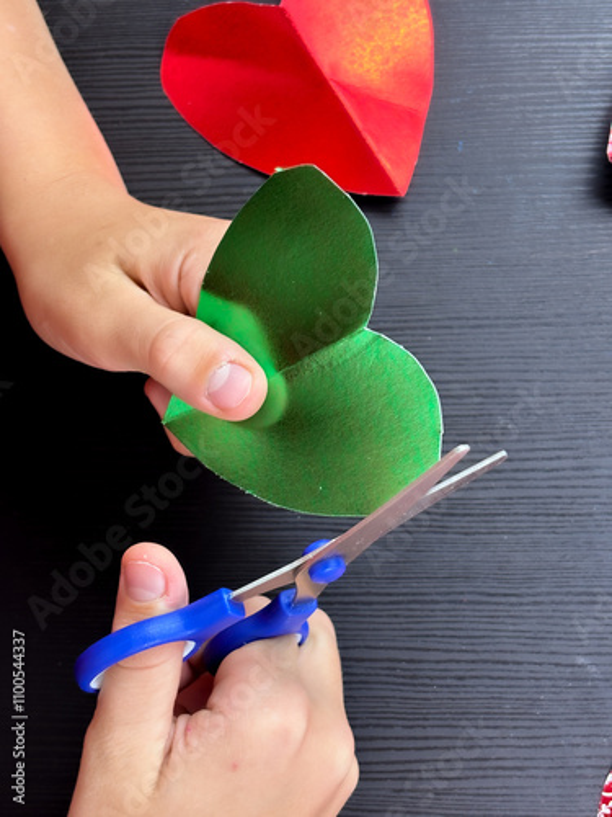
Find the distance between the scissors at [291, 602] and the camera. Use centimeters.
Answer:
~34.6 centimeters
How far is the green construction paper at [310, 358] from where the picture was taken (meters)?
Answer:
~0.327 meters
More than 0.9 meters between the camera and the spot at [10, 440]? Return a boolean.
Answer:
false
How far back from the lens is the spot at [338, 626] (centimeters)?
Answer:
~40.0 centimeters
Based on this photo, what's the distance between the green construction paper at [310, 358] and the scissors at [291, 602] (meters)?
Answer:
~0.070 meters
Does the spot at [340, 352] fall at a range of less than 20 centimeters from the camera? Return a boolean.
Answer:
false
